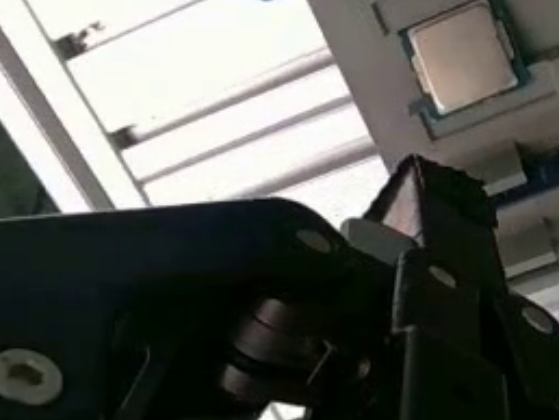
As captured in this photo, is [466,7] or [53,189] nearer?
[466,7]

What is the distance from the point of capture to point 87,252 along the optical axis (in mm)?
97

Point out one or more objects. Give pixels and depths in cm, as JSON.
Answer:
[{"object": "small chip", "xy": [456, 55], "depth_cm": 30.1}]

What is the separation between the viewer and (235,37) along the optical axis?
1.072ft

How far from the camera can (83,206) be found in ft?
1.201

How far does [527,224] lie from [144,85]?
0.159 m

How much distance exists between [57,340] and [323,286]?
0.038 metres

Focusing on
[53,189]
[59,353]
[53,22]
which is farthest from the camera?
[53,189]

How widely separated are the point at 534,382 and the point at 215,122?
9.81 inches

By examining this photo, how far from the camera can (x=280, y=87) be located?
33.3 cm

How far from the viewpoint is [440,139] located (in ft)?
1.051

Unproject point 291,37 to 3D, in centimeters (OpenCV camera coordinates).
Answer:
(0.5, -6.3, 32.4)

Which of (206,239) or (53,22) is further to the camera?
(53,22)

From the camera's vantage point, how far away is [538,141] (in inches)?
12.62

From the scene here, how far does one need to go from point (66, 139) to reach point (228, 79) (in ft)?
0.239

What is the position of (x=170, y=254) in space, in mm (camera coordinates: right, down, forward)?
(-13, 5, 102)

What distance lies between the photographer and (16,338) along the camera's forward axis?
0.083 m

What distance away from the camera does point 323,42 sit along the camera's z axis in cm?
32.2
